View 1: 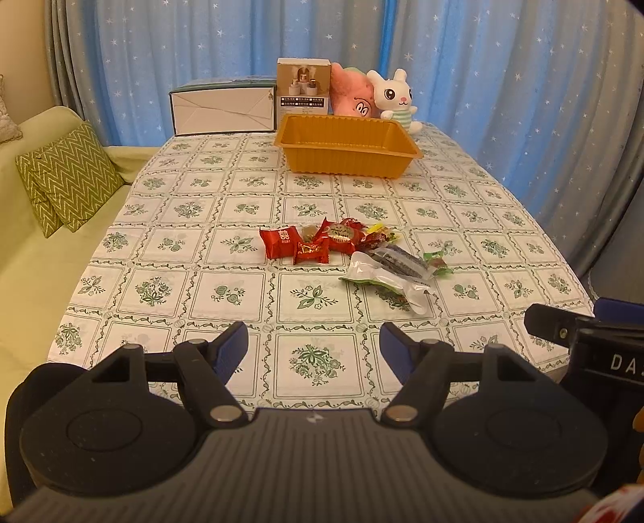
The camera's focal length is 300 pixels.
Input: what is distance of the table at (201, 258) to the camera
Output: About 38.9 cm
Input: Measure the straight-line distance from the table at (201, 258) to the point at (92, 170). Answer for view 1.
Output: About 104.7 cm
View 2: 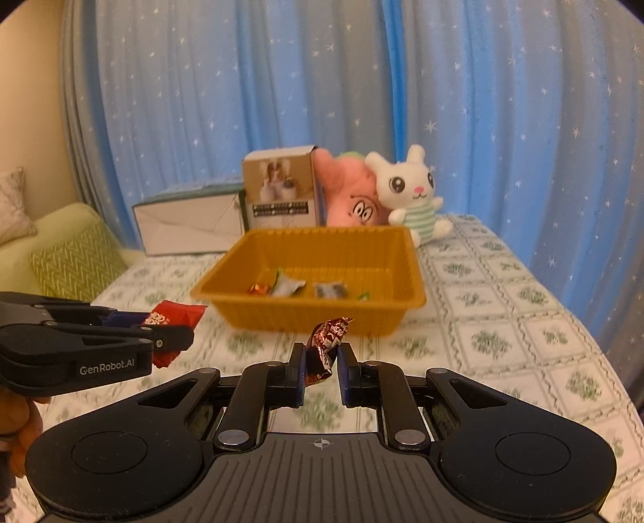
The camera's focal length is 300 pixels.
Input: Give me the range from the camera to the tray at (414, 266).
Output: About 35.7 cm
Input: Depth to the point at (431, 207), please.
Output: About 52.2 cm
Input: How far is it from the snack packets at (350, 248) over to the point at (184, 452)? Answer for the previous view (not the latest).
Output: About 36.2 cm
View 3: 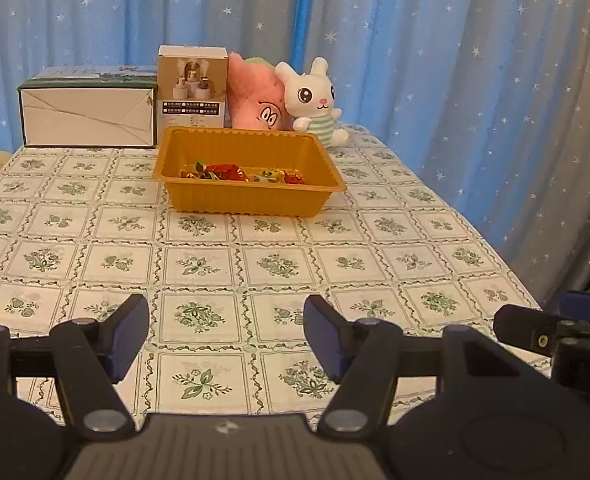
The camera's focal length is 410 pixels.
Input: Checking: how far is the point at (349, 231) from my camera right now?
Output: About 62.7 cm
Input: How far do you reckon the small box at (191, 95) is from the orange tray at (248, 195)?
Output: About 29.4 cm
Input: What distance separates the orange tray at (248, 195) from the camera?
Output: About 57.8 cm
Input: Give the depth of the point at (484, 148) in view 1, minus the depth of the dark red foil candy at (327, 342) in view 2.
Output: 81.7 cm
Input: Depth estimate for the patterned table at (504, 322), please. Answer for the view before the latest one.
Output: About 34.5 cm
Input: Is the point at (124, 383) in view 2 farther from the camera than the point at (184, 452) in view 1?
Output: Yes
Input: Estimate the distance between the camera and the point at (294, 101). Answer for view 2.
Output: About 72.8 cm
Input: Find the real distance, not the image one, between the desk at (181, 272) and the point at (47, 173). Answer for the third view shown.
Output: About 34.5 cm
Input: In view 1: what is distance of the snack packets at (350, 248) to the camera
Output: About 39.7 cm
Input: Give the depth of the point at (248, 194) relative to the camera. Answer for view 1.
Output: About 50.8 cm
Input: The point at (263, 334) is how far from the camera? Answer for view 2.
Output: About 37.7 cm
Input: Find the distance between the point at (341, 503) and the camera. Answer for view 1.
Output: About 3.7 cm
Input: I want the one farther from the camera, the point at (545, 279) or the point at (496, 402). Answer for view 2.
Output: The point at (545, 279)
